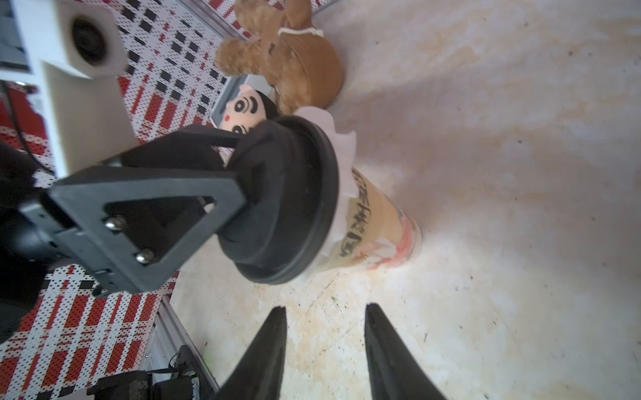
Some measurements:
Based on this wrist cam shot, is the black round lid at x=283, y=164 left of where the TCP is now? Yep
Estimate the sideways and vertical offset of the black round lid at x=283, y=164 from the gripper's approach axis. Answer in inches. Shift 0.7 in left and 2.2 in up.
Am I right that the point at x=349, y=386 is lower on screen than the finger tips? Yep.
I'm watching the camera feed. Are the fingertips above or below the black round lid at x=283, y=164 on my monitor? In the picture, the fingertips are below the black round lid at x=283, y=164.
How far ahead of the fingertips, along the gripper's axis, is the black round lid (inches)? It's 1.3 in.
